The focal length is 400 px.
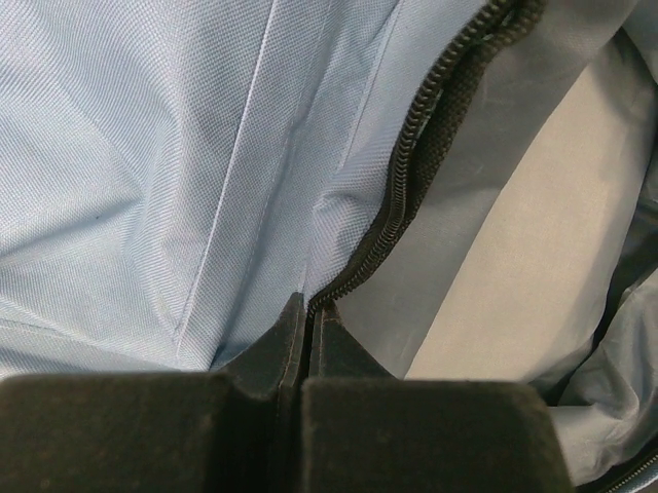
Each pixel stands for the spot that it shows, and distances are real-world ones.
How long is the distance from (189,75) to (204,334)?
109 mm

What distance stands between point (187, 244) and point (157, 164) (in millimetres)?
34

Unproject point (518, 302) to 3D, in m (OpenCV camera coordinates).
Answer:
(0.101, 0.028, 0.217)

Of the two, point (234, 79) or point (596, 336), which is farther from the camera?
point (596, 336)

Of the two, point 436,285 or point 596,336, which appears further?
point 596,336

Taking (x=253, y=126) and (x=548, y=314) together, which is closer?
(x=253, y=126)

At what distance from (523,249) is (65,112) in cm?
21.8

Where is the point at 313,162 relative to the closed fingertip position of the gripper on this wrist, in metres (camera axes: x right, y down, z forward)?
(-0.002, -0.057, 0.024)

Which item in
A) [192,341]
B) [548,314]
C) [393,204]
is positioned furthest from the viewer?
[548,314]

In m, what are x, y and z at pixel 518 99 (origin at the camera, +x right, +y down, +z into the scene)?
(0.081, -0.066, 0.172)

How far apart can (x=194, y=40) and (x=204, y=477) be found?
14.4 cm

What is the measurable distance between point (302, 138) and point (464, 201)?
0.08m

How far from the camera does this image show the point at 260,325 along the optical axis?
0.642 feet

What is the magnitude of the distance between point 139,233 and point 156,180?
27mm

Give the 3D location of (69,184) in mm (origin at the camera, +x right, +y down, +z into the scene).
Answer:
(-111, -29, 169)

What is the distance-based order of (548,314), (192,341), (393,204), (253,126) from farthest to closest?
(548,314)
(192,341)
(253,126)
(393,204)

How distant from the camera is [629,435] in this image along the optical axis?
243mm

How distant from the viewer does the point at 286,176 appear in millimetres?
173

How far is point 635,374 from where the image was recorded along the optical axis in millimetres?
230

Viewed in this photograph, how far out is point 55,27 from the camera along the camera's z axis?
145mm

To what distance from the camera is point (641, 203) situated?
21.4cm

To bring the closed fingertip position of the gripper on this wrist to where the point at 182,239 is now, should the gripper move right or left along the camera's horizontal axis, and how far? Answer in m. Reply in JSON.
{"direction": "left", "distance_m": 0.055}

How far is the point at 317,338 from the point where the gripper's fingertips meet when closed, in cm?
4.9

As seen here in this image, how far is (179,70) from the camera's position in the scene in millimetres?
142

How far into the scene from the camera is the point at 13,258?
183 mm

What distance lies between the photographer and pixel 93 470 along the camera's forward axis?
0.03 meters

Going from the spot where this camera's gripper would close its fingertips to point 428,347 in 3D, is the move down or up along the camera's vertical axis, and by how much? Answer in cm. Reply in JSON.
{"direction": "down", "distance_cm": 3.3}
